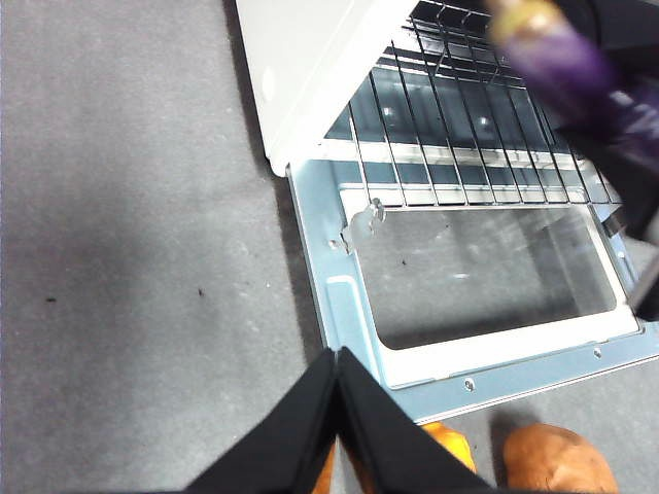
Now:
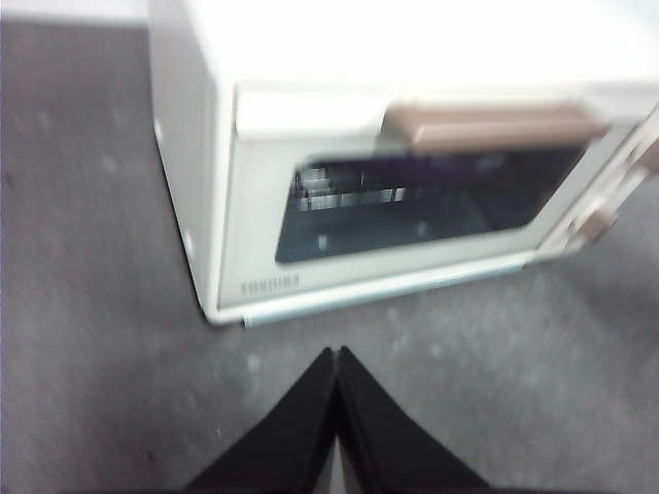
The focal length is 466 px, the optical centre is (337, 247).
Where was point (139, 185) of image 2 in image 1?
out of view
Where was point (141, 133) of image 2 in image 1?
out of view
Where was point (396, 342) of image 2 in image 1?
[441, 234]
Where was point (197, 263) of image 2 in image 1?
[277, 104]
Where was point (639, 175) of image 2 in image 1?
out of view
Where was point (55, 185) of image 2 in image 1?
out of view
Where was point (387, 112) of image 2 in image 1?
out of view
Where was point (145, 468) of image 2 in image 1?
[195, 303]
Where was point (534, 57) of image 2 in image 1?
out of view
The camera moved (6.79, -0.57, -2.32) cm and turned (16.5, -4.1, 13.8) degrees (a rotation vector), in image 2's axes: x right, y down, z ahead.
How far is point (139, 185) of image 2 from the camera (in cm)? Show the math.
In image 1: out of view, so can't triangulate
Depth ≈ 42.6 cm
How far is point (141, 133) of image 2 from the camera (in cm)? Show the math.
In image 1: out of view, so can't triangulate
Depth ≈ 47.8 cm
